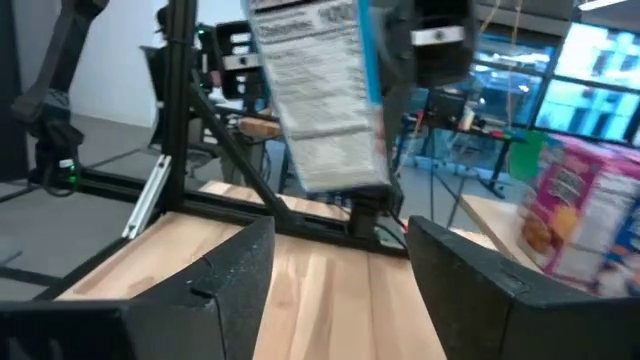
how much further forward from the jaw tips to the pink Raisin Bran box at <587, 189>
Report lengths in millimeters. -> 173 millimeters
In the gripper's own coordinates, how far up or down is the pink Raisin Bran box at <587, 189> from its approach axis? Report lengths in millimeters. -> 58 millimeters down
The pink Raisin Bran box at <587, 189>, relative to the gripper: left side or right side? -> right
